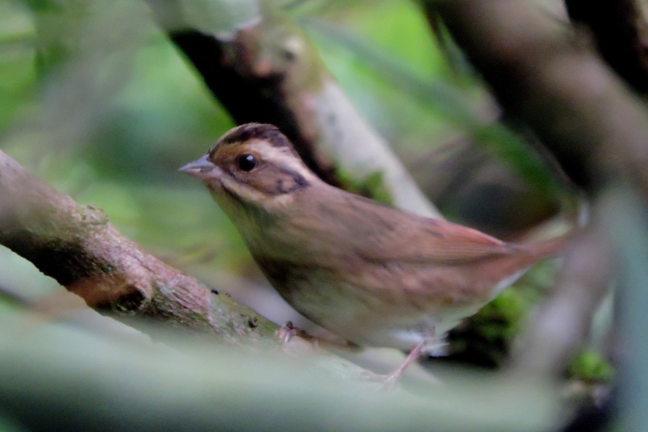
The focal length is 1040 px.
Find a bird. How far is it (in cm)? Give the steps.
Location: (356, 247)
Edge pixels: (182, 167), (480, 307)
Apparent size = sqrt((480 - 182)^2 + (307 - 167)^2) = 329 px
Actual size: about 10.8 cm
Distance = focal length * actual size / apparent size = 1040 * 10.8 / 329 = 34.1 cm
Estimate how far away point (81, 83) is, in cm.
28.3
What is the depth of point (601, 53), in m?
0.385
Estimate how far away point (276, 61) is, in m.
0.385
